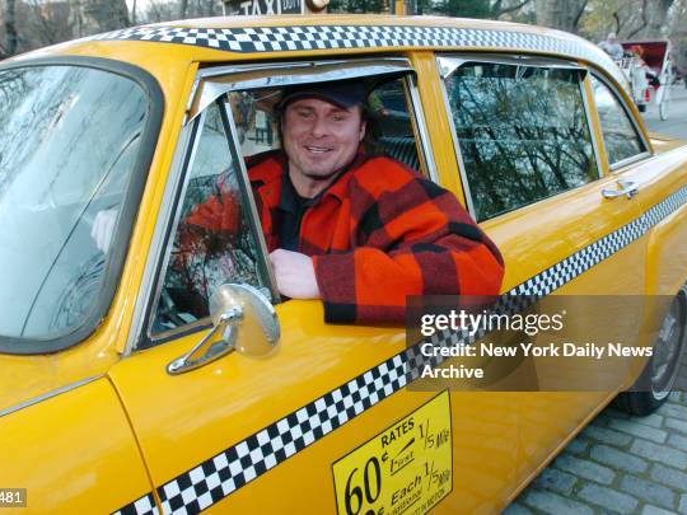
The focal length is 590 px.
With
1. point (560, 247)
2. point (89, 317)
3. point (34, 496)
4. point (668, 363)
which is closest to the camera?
point (34, 496)

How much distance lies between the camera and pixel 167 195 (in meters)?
1.26

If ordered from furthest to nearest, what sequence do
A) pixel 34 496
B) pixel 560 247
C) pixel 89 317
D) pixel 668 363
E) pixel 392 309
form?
pixel 668 363
pixel 560 247
pixel 392 309
pixel 89 317
pixel 34 496

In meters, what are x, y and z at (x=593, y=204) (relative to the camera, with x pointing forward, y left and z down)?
(2.43, -1.02, -0.22)

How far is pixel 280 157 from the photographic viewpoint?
1995 millimetres

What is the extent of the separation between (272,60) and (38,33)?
1007 inches

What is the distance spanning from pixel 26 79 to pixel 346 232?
96 centimetres

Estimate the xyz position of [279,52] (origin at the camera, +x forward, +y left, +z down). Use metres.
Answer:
(1.47, 0.16, -0.51)

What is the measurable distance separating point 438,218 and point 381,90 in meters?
0.56

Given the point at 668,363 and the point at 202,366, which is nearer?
the point at 202,366

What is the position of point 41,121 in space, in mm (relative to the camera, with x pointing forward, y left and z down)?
(1441, 744, -335)

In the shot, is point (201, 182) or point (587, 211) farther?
point (587, 211)

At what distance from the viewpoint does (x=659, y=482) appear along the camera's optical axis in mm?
2661

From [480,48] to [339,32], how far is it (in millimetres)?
685

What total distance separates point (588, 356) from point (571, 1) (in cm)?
1381

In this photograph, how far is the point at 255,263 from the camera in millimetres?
1465

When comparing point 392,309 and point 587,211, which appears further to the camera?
point 587,211

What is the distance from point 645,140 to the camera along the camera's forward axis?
130 inches

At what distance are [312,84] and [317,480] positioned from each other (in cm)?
110

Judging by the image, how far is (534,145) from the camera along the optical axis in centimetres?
248

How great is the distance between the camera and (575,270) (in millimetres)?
2191

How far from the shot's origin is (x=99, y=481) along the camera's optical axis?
3.31 feet

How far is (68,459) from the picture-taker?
101cm
